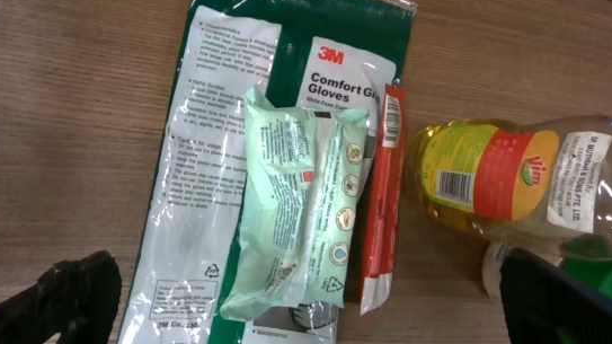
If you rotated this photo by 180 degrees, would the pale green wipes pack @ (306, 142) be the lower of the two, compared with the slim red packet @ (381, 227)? Yes.
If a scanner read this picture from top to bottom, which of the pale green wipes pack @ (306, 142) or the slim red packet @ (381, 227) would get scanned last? The slim red packet.
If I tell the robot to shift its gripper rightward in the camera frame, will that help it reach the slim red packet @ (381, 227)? Yes.
